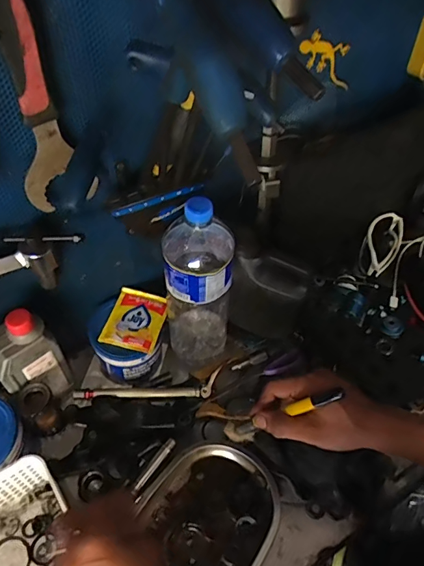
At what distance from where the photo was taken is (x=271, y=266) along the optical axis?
1.857 feet

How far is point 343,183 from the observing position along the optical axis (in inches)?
26.19

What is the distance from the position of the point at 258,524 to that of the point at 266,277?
1.020 feet

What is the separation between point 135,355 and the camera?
600mm

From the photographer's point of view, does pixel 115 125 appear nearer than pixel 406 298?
Yes

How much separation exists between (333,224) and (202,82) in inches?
19.29

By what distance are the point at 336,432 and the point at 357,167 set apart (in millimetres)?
407

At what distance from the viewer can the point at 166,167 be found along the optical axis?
46.9 cm

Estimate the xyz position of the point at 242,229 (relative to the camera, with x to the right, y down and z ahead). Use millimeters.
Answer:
(41, -70, 562)

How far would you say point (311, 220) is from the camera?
2.275 feet

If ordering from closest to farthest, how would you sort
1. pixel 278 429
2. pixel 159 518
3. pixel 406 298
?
pixel 278 429 → pixel 159 518 → pixel 406 298

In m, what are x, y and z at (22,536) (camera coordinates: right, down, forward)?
(-0.232, 0.310, 0.519)

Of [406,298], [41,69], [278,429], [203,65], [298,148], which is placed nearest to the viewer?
[203,65]

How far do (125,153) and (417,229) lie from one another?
0.522 m

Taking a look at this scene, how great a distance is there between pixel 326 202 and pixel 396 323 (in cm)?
21.8

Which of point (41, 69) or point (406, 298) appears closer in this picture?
point (41, 69)

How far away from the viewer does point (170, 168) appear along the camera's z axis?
1.545 feet

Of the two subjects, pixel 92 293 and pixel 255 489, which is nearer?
pixel 255 489

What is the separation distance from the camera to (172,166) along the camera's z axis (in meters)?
0.474

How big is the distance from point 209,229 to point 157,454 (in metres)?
0.310

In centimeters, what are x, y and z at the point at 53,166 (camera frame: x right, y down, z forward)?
(-16.4, -12.1, 43.9)

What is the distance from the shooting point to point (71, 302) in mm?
620

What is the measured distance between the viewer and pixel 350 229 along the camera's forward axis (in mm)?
711
